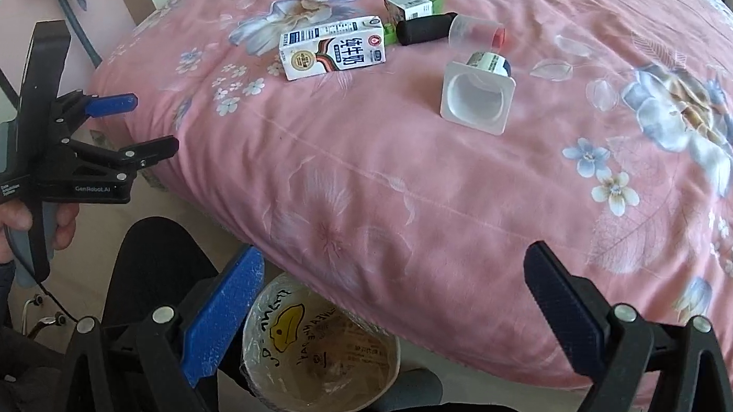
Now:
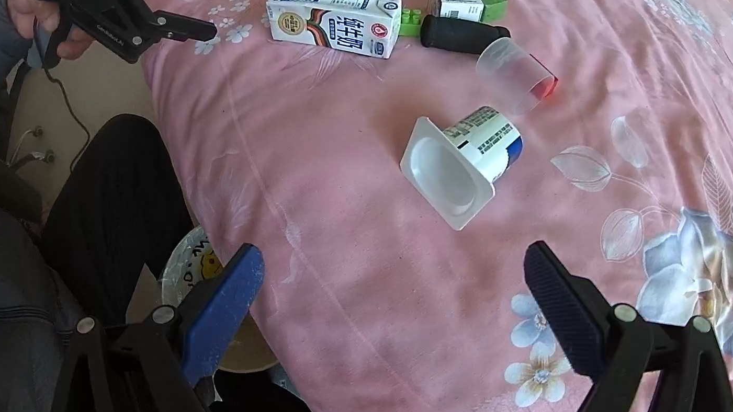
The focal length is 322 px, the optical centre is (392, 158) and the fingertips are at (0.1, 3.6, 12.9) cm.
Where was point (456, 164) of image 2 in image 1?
[479, 91]
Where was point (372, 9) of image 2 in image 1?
[363, 27]
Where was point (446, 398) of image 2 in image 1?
[571, 233]
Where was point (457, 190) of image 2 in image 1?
[486, 111]
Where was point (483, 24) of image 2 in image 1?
[437, 15]
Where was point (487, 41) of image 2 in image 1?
[447, 23]
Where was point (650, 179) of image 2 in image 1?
[599, 59]
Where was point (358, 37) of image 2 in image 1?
[359, 53]
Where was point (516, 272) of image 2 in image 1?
[553, 137]
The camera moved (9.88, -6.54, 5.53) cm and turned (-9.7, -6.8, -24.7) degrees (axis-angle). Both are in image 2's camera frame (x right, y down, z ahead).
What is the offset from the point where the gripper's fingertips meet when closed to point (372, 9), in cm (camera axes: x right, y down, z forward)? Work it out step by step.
Match in image 1: (363, 27)
Lens distortion: small
Without the rotation = (363, 27) rotated by (9.7, 6.8, 24.7) degrees = (475, -33)
Parallax in x = 475 - 372 = 103 px
Pixels from centre = 475 - 392 = 83 px
Depth = (focal length * move right - pixels from centre * move ahead) / parallax = (322 * 9.88 - 83 * 5.53) / 103 = (3181.36 - 458.99) / 103 = 2722.37 / 103 = 26.4 cm
Right of the camera ~ -1.7 cm
Down from the camera ~ -13.3 cm
Offset = (right, down, depth) - fingertips = (-1.7, -13.3, 26.4) - (0.1, 3.6, 12.9) = (-1.8, -16.9, 13.5) cm
Would closing now pinch that exact spot? no
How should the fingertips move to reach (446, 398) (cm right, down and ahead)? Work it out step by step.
Match in image 1: (571, 233)
Lens distortion: too large to triangulate
Depth ~ 15.3 cm
Right of the camera ~ 3.3 cm
Down from the camera ~ 14.5 cm
Offset = (right, down, depth) - fingertips = (3.3, 14.5, 15.3) - (0.1, 3.6, 12.9) = (3.2, 10.9, 2.4) cm
Would closing now pinch that exact spot? no
